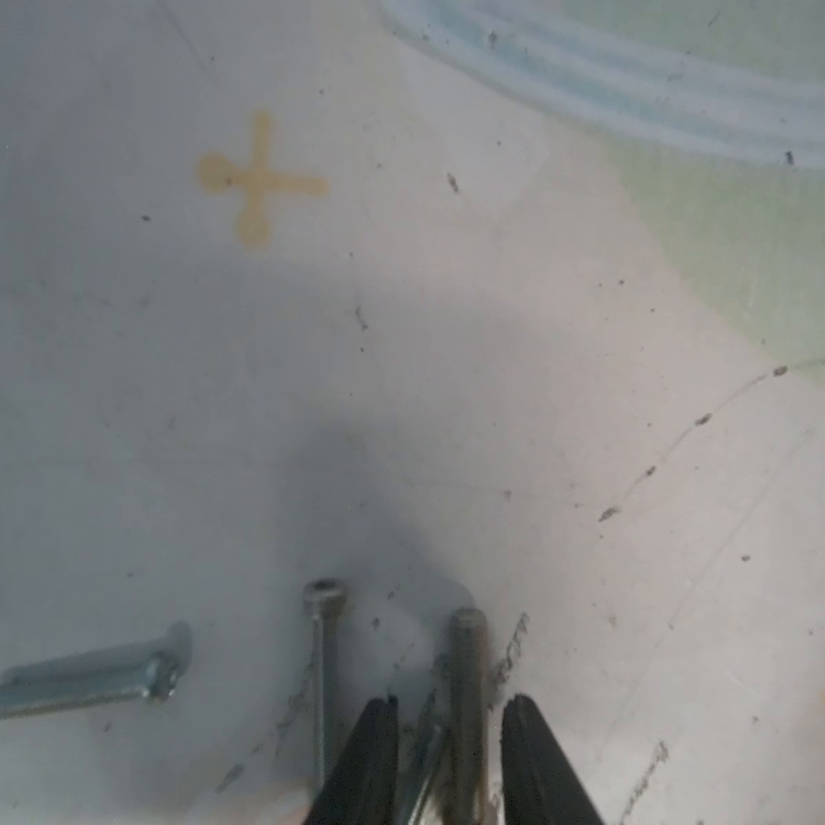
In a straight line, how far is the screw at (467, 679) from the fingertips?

Roughly 6 mm.

